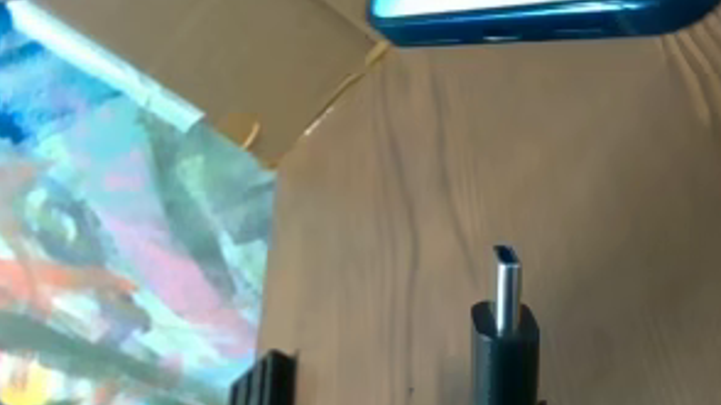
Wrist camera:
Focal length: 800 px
<question>How far back from the lens is the spot at pixel (474,6) in m? Answer in JSON.</question>
<answer>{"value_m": 0.133}</answer>
<question>camera-to-spot at pixel (57,278) minus camera-to-spot at pixel (293,72) in m? Answer in JSON.</question>
<answer>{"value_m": 0.204}</answer>
<question>How far back from the lens is the spot at pixel (155,317) in m? Answer in JSON.</question>
<answer>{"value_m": 1.193}</answer>
<question>Please report the distance between the lens and the spot at pixel (329,214). [m] Answer in JSON.</question>
<answer>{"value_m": 0.792}</answer>
